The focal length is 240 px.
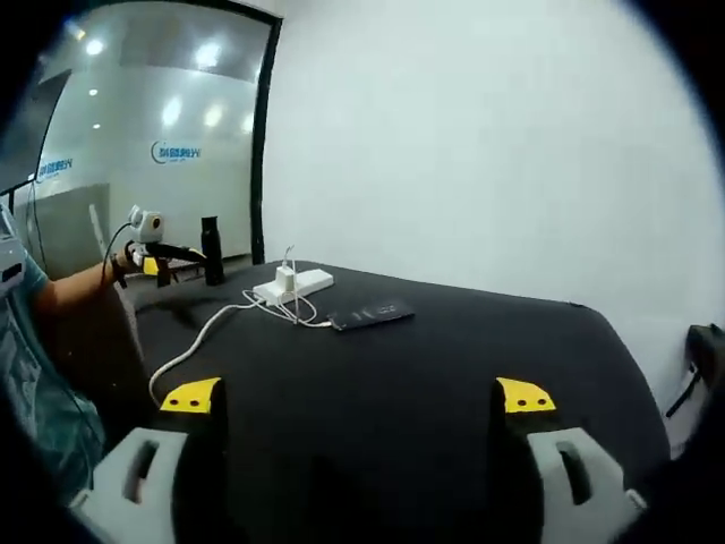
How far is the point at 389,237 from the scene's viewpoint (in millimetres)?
772

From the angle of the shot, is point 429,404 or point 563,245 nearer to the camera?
point 429,404

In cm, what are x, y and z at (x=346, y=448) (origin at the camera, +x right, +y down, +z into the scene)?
(-1.4, 16.4, 17.7)

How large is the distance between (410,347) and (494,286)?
1.299ft

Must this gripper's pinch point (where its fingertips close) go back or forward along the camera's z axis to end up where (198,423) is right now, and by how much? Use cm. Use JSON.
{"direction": "back", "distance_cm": 6.8}

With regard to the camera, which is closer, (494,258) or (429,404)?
(429,404)

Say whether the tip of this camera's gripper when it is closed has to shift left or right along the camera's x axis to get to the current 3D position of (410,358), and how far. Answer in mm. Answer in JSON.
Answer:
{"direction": "right", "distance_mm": 61}

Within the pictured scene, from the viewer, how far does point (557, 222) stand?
1.533 feet

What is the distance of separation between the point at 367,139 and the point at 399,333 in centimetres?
65.1

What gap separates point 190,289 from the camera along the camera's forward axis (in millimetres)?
600

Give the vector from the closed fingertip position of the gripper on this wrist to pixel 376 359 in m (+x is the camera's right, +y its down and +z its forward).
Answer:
(0.011, 0.073, 0.200)

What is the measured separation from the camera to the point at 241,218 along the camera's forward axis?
1105 millimetres

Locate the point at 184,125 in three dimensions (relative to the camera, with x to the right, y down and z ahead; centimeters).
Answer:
(-79.5, -65.2, 70.4)

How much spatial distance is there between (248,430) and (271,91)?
143.6cm

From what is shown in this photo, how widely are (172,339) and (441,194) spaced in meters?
0.746

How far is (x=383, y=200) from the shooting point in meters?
0.755

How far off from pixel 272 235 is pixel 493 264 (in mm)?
974

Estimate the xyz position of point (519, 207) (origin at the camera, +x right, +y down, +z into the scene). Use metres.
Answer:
(0.423, -0.167, 0.525)

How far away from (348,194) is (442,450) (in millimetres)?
801

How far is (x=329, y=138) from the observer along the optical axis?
0.826 m

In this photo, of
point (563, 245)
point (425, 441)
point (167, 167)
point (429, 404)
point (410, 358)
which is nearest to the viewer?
point (425, 441)

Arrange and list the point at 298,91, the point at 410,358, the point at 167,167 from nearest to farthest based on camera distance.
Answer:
the point at 410,358 < the point at 167,167 < the point at 298,91

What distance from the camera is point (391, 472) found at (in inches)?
5.86

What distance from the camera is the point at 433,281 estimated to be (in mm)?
714

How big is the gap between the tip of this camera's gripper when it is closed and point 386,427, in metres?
0.129

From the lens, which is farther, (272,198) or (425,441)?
(272,198)

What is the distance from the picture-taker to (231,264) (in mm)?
1097
